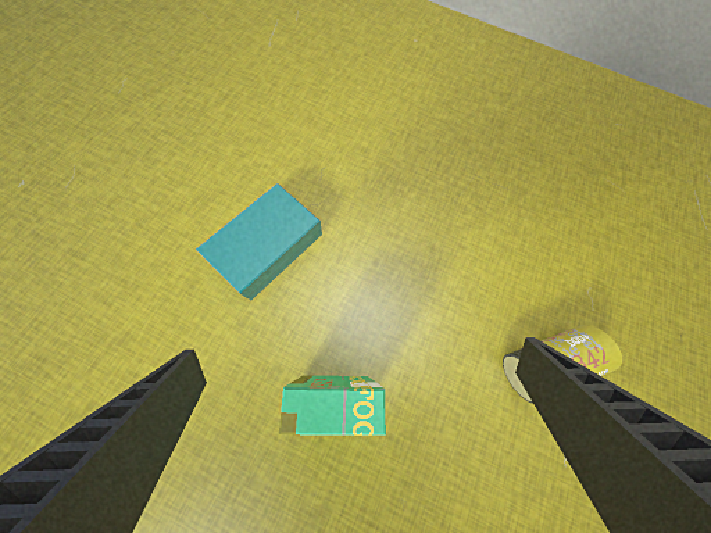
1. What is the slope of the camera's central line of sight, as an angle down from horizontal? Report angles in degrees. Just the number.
72
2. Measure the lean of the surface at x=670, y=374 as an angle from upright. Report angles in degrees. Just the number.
90
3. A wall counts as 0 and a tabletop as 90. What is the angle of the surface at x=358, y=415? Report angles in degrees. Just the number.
90
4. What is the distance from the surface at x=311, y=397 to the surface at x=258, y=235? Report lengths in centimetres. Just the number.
9
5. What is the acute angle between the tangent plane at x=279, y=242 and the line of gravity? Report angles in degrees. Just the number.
89
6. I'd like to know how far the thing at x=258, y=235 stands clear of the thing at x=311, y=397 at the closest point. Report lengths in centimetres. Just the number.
5
